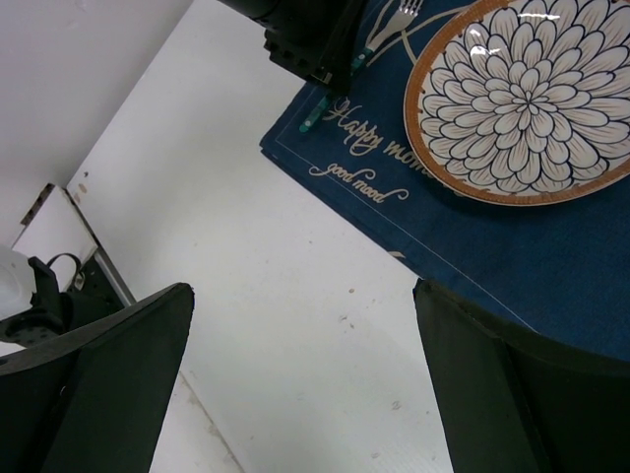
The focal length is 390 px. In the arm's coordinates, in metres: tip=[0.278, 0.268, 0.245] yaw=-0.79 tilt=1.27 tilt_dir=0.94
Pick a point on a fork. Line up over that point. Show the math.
Fork: pixel (409, 15)
Where the gripper would land: (426, 340)
Error right in the image ~ 0.025 m (measured in the arm's xy plane; from this camera angle, the point appears left of the landing spot)
Error up in the image ~ 0.339 m
Image right, in the arm's axes = (cos(yaw), sin(yaw)) = (cos(-0.79), sin(-0.79)) = (0.704, -0.710)
Image up, in the arm's axes = (-sin(yaw), cos(yaw)) = (0.710, 0.704)
Move = error right * image right + error up * image up = 0.025 * (0.704, -0.710) + 0.339 * (0.710, 0.704) = (0.258, 0.221) m
Goal = tip + move = (0.278, 0.268) + (0.258, 0.221) = (0.536, 0.489) m
Length of the move = sqrt(0.258**2 + 0.221**2) = 0.340 m
Lined up to begin with (within 0.02 m)? 0.340 >= 0.02, so no
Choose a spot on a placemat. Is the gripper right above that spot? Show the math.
Placemat: pixel (547, 268)
Where the gripper would land: (426, 340)
Error right in the image ~ 0.102 m
Error up in the image ~ 0.049 m
Image right, in the arm's axes = (cos(yaw), sin(yaw)) = (cos(-0.79), sin(-0.79)) = (0.704, -0.710)
Image up, in the arm's axes = (-sin(yaw), cos(yaw)) = (0.710, 0.704)
Move = error right * image right + error up * image up = 0.102 * (0.704, -0.710) + 0.049 * (0.710, 0.704) = (0.107, -0.038) m
Goal = tip + move = (0.278, 0.268) + (0.107, -0.038) = (0.385, 0.230) m
Length of the move = sqrt(0.107**2 + (-0.038)**2) = 0.114 m
Lined up (within 0.02 m)? 0.114 >= 0.02, so no
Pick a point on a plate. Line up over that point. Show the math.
Plate: pixel (517, 98)
Where the gripper would land: (426, 340)
Error right in the image ~ 0.105 m
Error up in the image ~ 0.200 m
Image right, in the arm's axes = (cos(yaw), sin(yaw)) = (cos(-0.79), sin(-0.79)) = (0.704, -0.710)
Image up, in the arm's axes = (-sin(yaw), cos(yaw)) = (0.710, 0.704)
Move = error right * image right + error up * image up = 0.105 * (0.704, -0.710) + 0.200 * (0.710, 0.704) = (0.216, 0.066) m
Goal = tip + move = (0.278, 0.268) + (0.216, 0.066) = (0.494, 0.334) m
Length of the move = sqrt(0.216**2 + 0.066**2) = 0.226 m
Lined up to begin with (within 0.02 m)? 0.226 >= 0.02, so no
